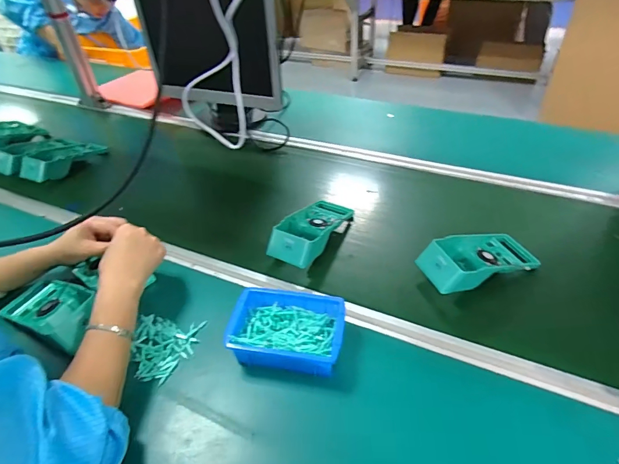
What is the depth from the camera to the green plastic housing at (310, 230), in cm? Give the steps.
Opposite edges: (333, 203), (279, 260)
Physical size across the view: about 14.3 cm
Apparent size = sqrt((333 - 279)^2 + (260 - 203)^2) = 79 px
Focal length: about 390 px
Distance = focal length * physical size / apparent size = 390 * 14.3 / 79 = 70.6 cm
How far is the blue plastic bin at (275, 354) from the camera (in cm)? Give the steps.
Opposite edges: (227, 325), (342, 341)
Physical size across the view: about 16.0 cm
Apparent size = sqrt((342 - 227)^2 + (341 - 325)^2) = 116 px
Distance = focal length * physical size / apparent size = 390 * 16.0 / 116 = 53.8 cm
